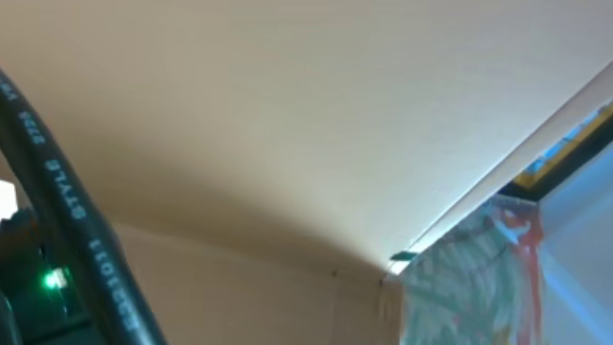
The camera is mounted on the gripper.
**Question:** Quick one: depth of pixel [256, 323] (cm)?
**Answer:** 102.2

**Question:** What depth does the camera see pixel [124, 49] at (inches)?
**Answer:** 24.7

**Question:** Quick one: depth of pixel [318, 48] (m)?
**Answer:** 0.597

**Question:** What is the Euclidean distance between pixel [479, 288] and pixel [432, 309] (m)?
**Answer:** 0.297

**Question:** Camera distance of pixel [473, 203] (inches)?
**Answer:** 33.1

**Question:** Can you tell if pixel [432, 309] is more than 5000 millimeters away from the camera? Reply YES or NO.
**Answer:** NO

